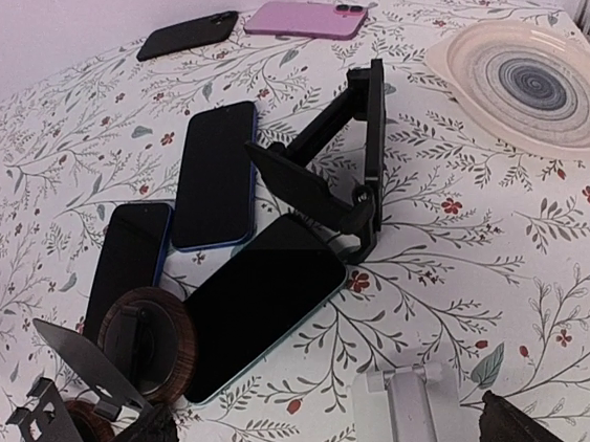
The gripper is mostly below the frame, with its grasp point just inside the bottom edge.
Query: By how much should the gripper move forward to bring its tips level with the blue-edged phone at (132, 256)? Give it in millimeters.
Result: Still 177 millimeters.
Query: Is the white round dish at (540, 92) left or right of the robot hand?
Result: Right.
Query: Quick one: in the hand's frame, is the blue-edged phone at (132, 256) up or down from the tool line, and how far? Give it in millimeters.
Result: Move 37 millimeters down.
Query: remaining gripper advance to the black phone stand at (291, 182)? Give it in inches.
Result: 6.1 inches.
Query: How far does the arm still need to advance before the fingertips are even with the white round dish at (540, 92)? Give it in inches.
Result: The white round dish at (540, 92): 9.6 inches.
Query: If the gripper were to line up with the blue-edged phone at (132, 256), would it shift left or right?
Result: Left, that's it.
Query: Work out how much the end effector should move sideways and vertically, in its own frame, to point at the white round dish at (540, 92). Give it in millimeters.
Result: The gripper should go 203 millimeters right and 99 millimeters up.
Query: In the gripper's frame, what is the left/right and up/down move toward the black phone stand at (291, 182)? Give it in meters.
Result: Move 0.021 meters left and 0.027 meters up.
